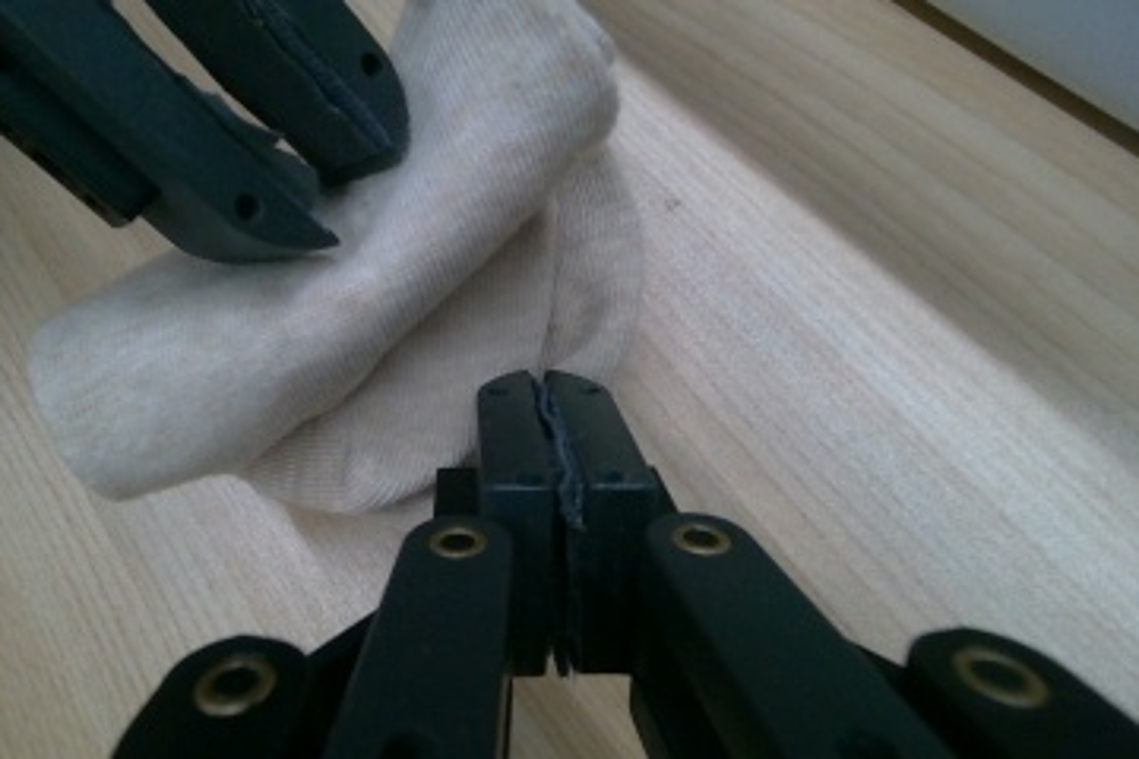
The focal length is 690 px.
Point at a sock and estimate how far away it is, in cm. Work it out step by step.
Pixel: (330, 333)
Edges: (181, 482), (616, 96)
Size in the image = sqrt((616 - 181)^2 + (482 - 96)^2) = 582 px
Actual size: about 7.2 cm
Depth = focal length * actual size / size in the image = 690 * 7.2 / 582 = 8.5 cm
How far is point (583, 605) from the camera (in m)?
0.064
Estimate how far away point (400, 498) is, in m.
0.104
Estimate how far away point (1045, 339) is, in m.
0.111
